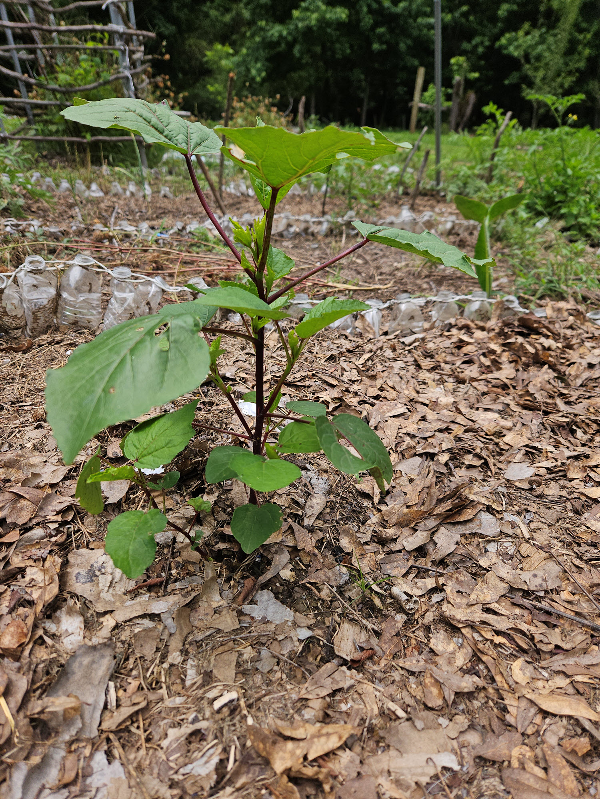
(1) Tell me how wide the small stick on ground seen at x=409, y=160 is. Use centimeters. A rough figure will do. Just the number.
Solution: 2
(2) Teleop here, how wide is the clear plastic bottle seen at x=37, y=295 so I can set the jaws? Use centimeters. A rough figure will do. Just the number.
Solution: 7
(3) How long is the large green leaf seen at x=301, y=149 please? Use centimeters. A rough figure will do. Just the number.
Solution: 19
